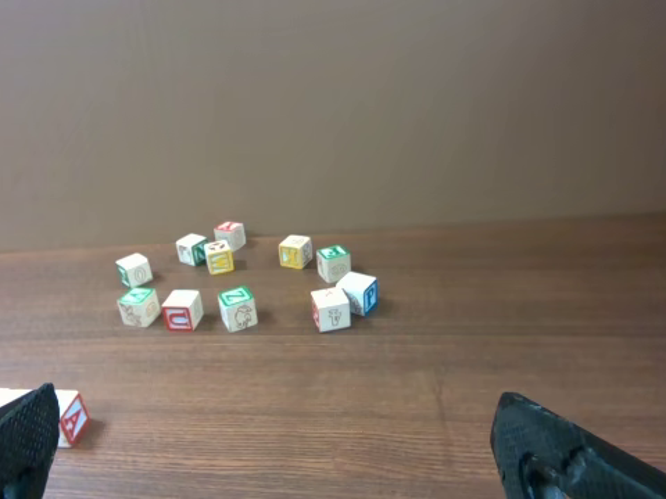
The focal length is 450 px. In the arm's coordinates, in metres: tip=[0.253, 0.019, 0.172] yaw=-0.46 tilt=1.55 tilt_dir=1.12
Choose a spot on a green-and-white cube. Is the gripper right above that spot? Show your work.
Green-and-white cube: at (235, 298)
Spot straight below the gripper: below the image
Error right in the image ≈ -0.060 m
Error up in the image ≈ 0.306 m
Image right, in the arm's axes = (cos(yaw), sin(yaw)) = (cos(-0.46), sin(-0.46)) = (0.896, -0.444)
Image up, in the arm's axes = (-sin(yaw), cos(yaw)) = (0.444, 0.896)
Move = error right * image right + error up * image up = -0.060 * (0.896, -0.444) + 0.306 * (0.444, 0.896) = (0.082, 0.301) m
New position = tip + move = (0.253, 0.019) + (0.082, 0.301) = (0.335, 0.320) m
Length of the move = sqrt(0.082^2 + 0.301^2) = 0.312 m
Lined up (within 0.02 m)? 0.312 >= 0.02, so no
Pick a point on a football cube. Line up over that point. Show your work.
Football cube: at (358, 284)
Spot straight below the gripper: below the image
Error right in the image ≈ 0.060 m
Error up in the image ≈ 0.311 m
Image right, in the arm's axes = (cos(yaw), sin(yaw)) = (cos(-0.46), sin(-0.46)) = (0.896, -0.444)
Image up, in the arm's axes = (-sin(yaw), cos(yaw)) = (0.444, 0.896)
Move = error right * image right + error up * image up = 0.060 * (0.896, -0.444) + 0.311 * (0.444, 0.896) = (0.192, 0.252) m
New position = tip + move = (0.253, 0.019) + (0.192, 0.252) = (0.445, 0.271) m
Length of the move = sqrt(0.192^2 + 0.252^2) = 0.317 m
Lined up before moving (within 0.02 m)? 0.317 >= 0.02, so no
